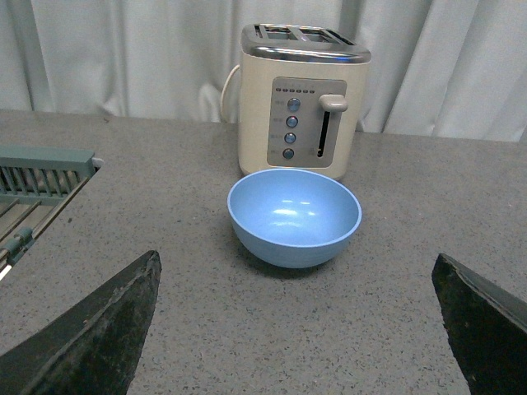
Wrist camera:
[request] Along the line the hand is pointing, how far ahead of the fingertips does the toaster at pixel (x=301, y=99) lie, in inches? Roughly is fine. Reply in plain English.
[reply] In the pointing direction, the distance still to close between the jaws and the toaster at pixel (x=301, y=99) is 13 inches.
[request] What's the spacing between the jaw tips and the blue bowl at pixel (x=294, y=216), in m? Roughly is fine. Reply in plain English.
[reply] From the fingertips, the distance to the blue bowl at pixel (x=294, y=216) comes to 0.30 meters.
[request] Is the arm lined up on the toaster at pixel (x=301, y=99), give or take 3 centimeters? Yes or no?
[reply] No
